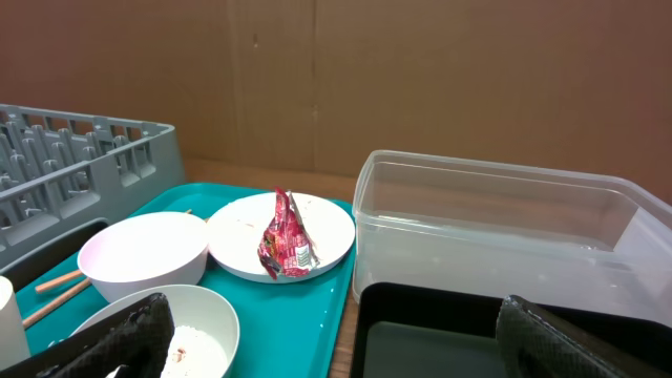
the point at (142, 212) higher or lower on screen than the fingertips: higher
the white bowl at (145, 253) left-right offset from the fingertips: left by 208mm
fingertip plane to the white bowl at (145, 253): 236mm
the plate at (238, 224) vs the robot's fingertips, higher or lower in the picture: higher
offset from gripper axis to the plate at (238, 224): left by 126mm / down by 159mm
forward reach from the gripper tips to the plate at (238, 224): 315mm
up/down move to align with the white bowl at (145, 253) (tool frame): down by 150mm
